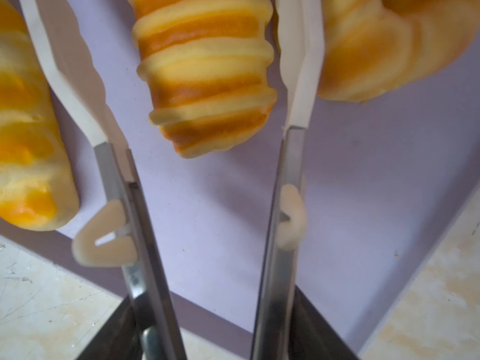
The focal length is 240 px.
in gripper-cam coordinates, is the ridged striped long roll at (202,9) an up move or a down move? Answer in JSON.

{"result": "up"}

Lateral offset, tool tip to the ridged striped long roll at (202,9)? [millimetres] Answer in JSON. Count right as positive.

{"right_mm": -4}

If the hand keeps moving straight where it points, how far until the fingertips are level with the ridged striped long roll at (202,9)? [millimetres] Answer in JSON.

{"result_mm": 50}

